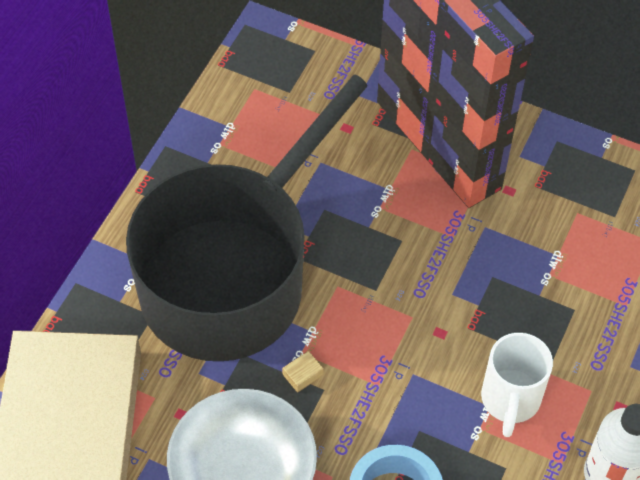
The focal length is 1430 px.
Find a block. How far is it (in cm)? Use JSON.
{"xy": [303, 371], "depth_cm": 162.7}
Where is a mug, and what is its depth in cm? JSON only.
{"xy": [518, 369], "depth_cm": 164.4}
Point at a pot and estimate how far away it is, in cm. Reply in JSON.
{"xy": [225, 250], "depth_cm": 172.9}
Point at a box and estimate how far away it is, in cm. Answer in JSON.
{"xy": [455, 86], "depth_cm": 163.6}
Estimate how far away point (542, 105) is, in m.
2.64
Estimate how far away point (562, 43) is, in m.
2.72
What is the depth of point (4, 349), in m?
2.25
